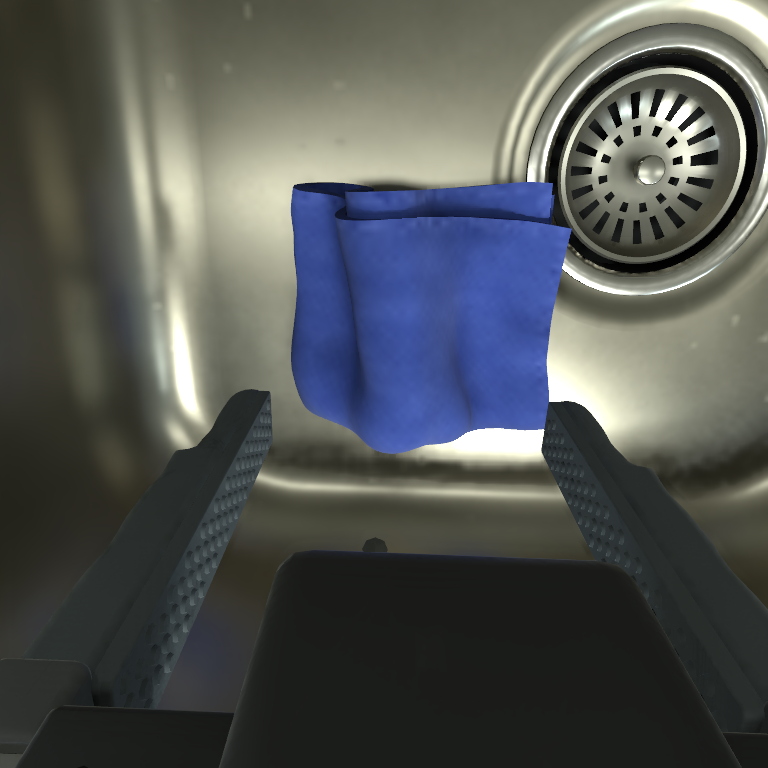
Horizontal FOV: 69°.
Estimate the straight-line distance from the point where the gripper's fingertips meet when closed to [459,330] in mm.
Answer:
84

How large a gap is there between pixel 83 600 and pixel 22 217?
146 mm

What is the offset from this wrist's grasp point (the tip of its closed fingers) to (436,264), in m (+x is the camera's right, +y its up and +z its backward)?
(0.013, 0.056, -0.043)

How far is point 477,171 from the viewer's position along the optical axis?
0.23 metres

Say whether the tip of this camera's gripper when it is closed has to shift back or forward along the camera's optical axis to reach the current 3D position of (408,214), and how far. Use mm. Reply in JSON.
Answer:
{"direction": "forward", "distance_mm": 33}

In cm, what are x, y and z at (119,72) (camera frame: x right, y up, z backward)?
(-9.9, 11.6, -21.0)

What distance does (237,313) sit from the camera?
0.25 m

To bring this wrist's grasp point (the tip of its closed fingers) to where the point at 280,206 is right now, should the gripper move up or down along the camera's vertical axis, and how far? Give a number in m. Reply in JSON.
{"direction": "up", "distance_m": 0.085}

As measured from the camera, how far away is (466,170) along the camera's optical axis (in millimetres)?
230

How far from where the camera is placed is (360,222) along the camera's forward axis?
0.19m

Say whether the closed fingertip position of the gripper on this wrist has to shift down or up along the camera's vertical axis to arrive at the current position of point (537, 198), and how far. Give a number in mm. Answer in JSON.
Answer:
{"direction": "up", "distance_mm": 85}

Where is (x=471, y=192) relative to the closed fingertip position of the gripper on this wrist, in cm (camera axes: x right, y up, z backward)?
(2.7, 8.6, -5.3)

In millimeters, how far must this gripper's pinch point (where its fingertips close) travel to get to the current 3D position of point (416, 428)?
55

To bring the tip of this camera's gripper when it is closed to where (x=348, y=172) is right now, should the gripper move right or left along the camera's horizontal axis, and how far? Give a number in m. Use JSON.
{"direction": "left", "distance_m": 0.022}

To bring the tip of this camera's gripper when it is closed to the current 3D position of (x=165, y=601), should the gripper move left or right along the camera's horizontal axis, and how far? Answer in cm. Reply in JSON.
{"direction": "left", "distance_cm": 4.2}

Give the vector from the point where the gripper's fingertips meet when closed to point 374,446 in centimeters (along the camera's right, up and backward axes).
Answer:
(-1.1, -1.4, -6.1)

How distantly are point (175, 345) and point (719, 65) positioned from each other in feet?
0.82

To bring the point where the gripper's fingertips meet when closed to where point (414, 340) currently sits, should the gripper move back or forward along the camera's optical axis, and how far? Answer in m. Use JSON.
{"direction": "forward", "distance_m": 0.042}

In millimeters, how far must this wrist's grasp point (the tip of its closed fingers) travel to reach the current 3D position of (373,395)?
54

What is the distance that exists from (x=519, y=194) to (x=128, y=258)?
0.529 ft
